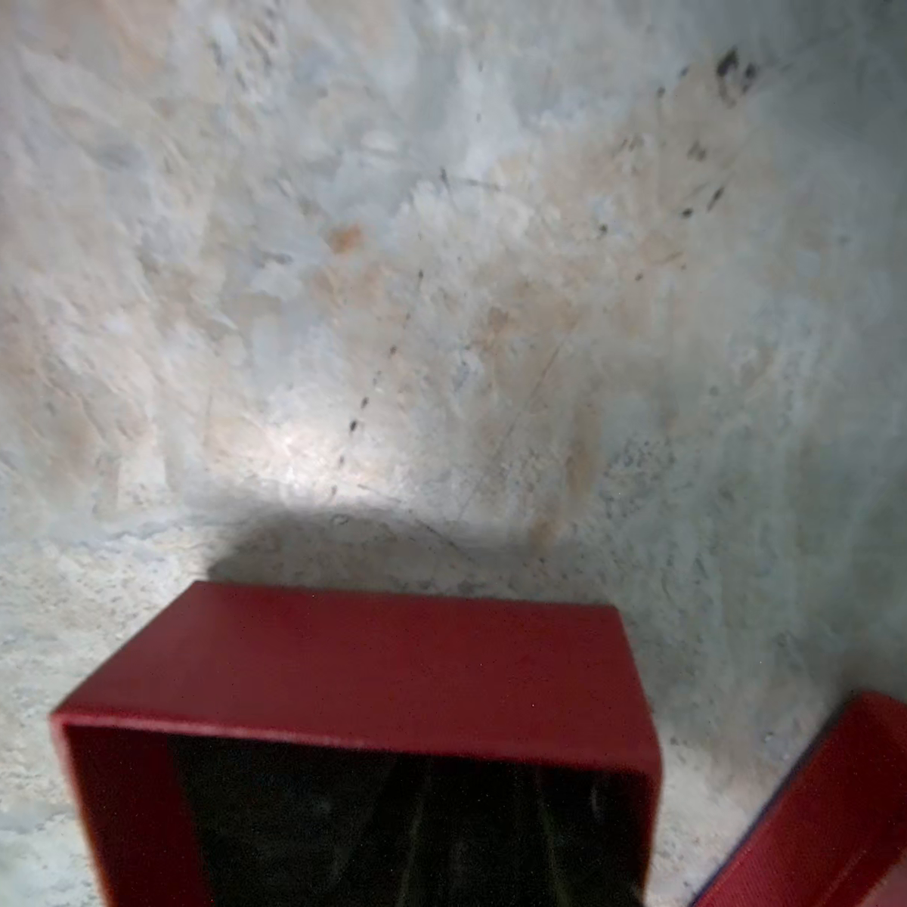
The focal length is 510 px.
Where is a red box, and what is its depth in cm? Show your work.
Pixel: (505, 682)
Edges: (59, 752), (649, 717)
Apparent size = √((649 − 59)² + (752 − 717)²) = 591 px
Physical size ≈ 8.2 cm
Distance from the camera = focal length × physical size ÷ apparent size = 510 × 8.2 ÷ 591 = 7.1 cm
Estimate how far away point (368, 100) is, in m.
0.071
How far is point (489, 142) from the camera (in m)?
0.072
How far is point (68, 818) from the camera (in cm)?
12.3
